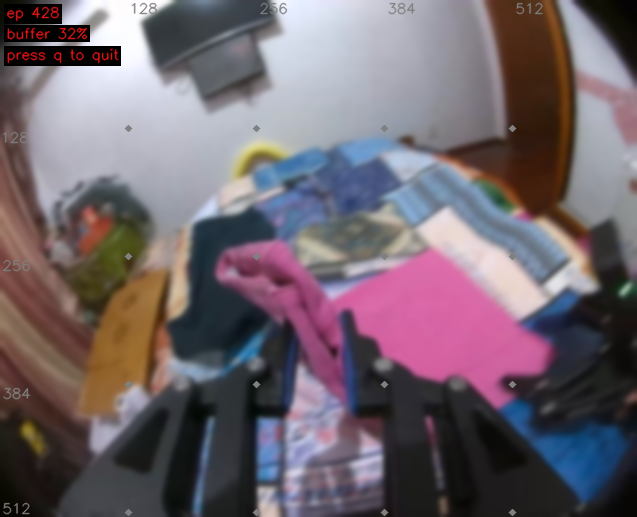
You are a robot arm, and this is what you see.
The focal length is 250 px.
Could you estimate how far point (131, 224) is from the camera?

About 132.8 cm.

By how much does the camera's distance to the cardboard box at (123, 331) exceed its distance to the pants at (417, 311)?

About 26.5 cm.

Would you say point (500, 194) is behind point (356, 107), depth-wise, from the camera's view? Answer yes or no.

No.

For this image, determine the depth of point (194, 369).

About 37.4 cm.

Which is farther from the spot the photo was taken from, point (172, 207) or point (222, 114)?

Point (172, 207).

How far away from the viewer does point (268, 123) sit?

About 130.9 cm.

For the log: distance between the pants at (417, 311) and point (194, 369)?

About 39.2 cm.

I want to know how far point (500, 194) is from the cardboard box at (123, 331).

About 104.4 cm.

